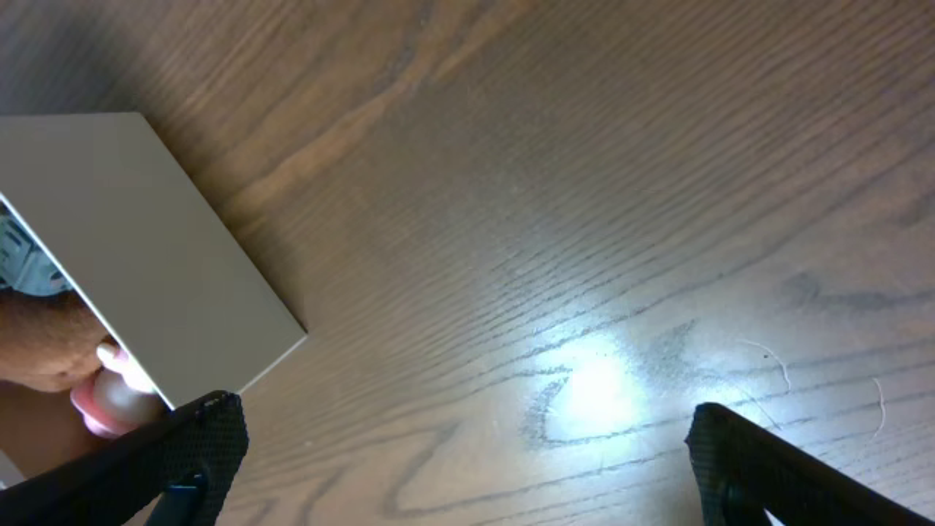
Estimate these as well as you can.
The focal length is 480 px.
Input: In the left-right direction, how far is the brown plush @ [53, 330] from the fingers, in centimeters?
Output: left: 26.2 cm
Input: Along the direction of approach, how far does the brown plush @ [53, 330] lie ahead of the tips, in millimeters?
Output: 179 mm
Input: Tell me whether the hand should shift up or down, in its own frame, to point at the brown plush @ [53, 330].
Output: down
